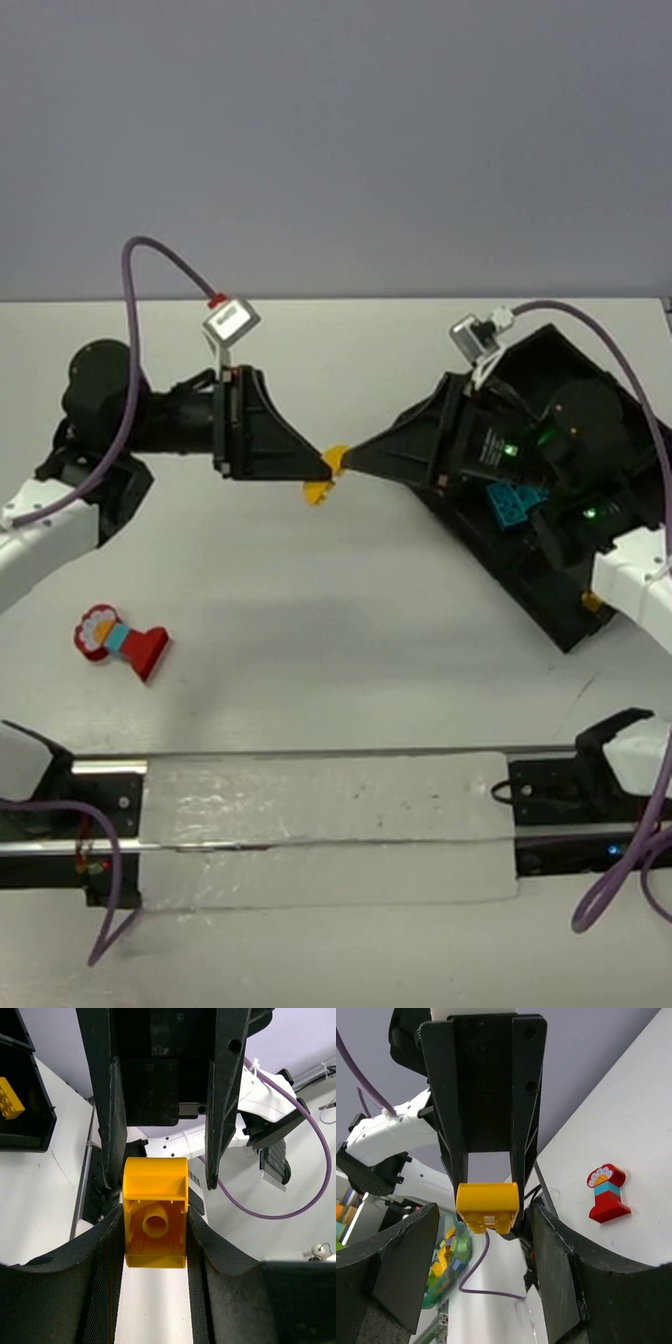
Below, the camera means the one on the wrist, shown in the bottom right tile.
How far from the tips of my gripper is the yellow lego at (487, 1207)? I estimate 0.3 in.
